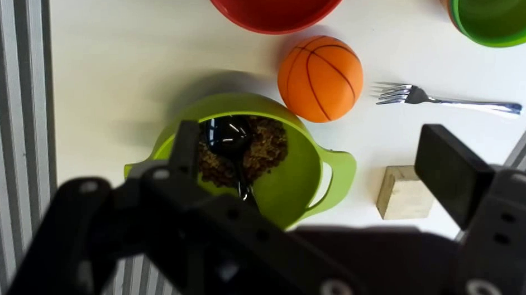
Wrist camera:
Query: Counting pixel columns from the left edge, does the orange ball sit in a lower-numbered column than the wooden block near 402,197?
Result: Yes.
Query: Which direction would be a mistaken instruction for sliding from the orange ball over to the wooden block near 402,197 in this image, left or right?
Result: Left.
